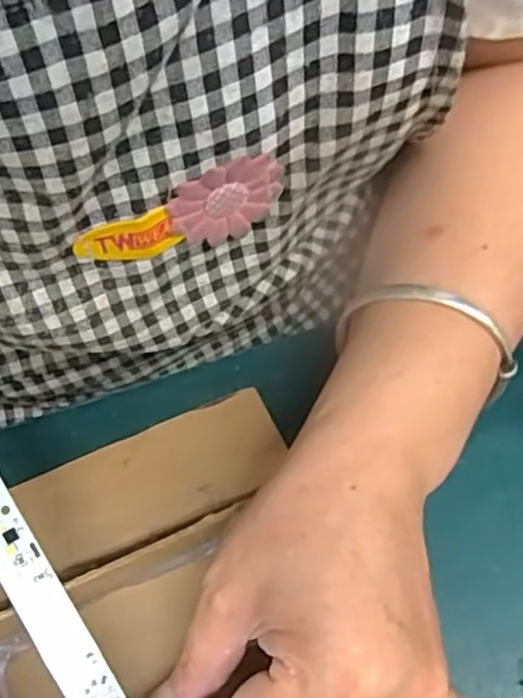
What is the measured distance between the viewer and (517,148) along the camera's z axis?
0.28 metres

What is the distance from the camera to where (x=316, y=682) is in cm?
17.0

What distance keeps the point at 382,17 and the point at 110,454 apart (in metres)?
0.18

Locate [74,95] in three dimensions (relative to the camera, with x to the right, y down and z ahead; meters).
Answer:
(-0.049, -0.063, 0.180)

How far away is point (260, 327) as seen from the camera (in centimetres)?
34.5

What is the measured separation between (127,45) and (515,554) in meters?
0.23

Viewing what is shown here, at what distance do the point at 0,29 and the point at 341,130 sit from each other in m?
0.10

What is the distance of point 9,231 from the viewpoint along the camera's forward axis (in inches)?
8.47

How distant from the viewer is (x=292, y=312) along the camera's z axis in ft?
1.16

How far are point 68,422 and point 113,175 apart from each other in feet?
0.39

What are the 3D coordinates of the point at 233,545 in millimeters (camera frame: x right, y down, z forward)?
(-10, 65, 211)

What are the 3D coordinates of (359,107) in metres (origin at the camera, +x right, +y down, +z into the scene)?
(0.027, -0.069, 0.219)

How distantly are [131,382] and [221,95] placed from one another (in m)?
0.16

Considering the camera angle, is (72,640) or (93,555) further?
(93,555)

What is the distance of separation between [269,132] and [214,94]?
2.3cm

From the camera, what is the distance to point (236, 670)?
21.1 cm

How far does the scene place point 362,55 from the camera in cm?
20.7

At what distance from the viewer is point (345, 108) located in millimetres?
219

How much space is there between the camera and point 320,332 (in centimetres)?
30.7
